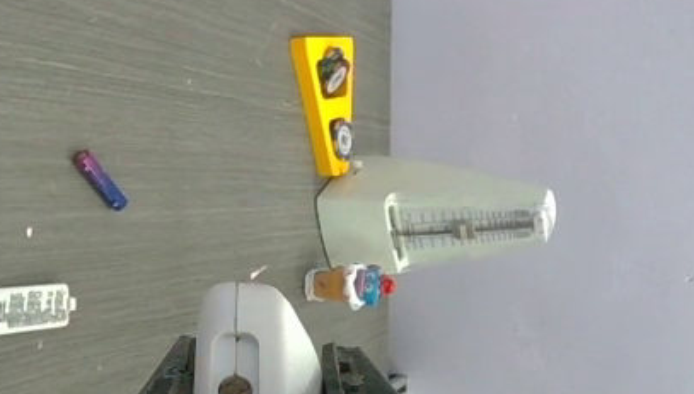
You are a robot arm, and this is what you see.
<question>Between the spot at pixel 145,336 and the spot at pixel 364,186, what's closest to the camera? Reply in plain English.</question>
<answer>The spot at pixel 145,336 sits closer.</answer>
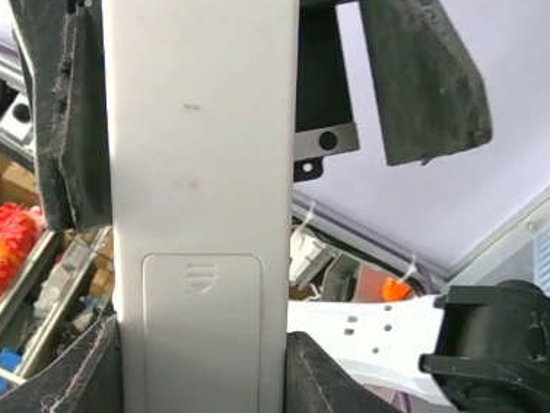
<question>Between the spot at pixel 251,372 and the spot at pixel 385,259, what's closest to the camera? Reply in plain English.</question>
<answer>The spot at pixel 251,372 sits closer.</answer>
